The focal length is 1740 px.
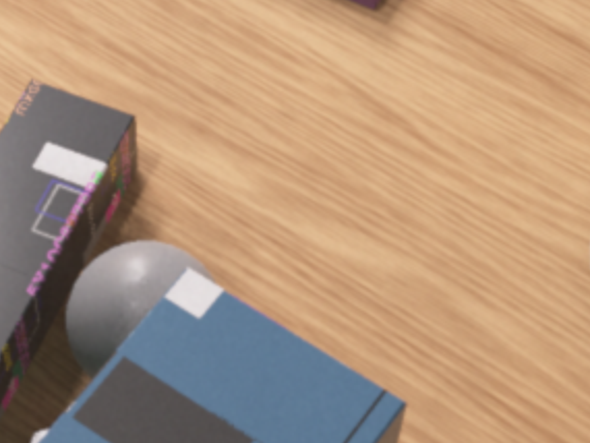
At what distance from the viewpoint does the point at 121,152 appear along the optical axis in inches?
25.75

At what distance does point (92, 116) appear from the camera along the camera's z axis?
2.146 feet

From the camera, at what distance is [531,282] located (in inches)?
26.20

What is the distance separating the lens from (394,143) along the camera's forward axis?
2.289 feet
